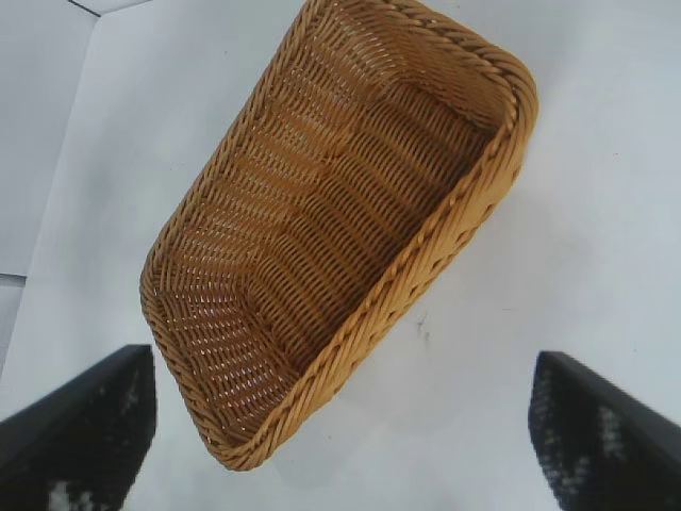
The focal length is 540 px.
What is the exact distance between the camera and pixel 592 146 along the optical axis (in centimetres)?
32.0

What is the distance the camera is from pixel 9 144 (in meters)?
0.673

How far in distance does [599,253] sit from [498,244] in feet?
0.189

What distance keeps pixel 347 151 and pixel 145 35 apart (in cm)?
37.9

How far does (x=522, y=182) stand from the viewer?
0.339 meters

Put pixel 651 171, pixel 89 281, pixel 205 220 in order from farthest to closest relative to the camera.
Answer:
1. pixel 89 281
2. pixel 205 220
3. pixel 651 171

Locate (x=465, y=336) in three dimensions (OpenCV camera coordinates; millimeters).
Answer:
(75, 58, 338)

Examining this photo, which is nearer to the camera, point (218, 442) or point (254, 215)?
point (218, 442)

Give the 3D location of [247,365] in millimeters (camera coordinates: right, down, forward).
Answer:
(-68, 87, 388)

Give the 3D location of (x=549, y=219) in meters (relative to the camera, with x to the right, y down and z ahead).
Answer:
(0.122, -0.014, 0.324)

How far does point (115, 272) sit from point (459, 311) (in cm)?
38.9

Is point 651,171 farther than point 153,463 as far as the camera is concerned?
No

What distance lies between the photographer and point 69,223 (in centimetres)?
65.6

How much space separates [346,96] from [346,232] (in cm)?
10.2

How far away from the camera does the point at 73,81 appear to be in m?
0.724

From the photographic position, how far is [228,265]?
43.7cm

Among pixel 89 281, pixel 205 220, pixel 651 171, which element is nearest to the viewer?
pixel 651 171

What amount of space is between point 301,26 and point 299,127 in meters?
0.070

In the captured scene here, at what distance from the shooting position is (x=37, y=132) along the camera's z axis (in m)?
0.696

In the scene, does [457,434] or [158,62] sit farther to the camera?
[158,62]

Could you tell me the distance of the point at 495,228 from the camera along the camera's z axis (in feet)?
1.125

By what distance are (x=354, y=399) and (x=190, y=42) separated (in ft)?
1.403

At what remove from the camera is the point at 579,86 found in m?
0.332
